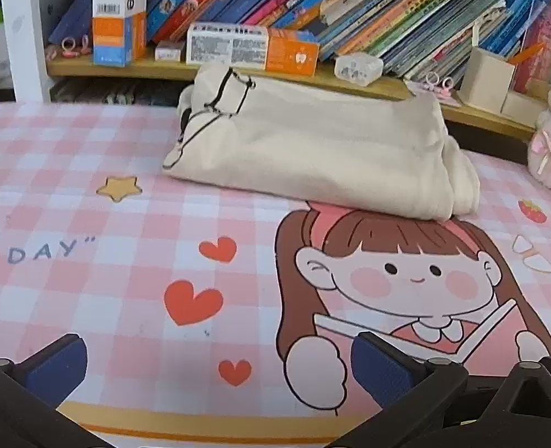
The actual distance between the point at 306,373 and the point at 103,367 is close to 10 centimeters.
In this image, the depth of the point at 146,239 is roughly 26 centimeters.
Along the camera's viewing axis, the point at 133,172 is 32 centimeters out.
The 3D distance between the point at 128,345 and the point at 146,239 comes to 8 centimeters.
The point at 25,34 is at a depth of 35 centimeters.
